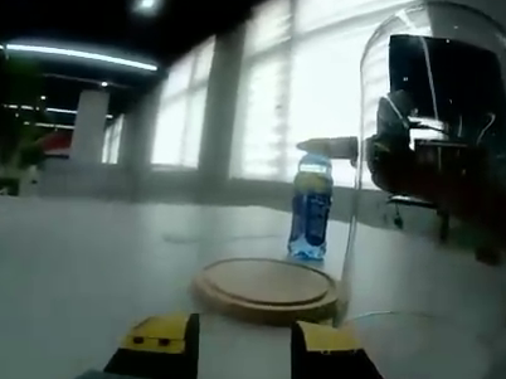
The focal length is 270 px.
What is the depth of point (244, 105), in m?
2.296
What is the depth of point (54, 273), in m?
0.275
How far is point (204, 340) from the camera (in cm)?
20.0
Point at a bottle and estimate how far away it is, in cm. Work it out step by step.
Location: (312, 199)
Opposite edges: (293, 205), (329, 208)
Size in the image = √((329 - 293)² + (208 - 205)²) = 36 px
Real size ≈ 6.5 cm
Depth = focal length · real size / size in the image = 270 · 6.5 / 36 = 48.8 cm
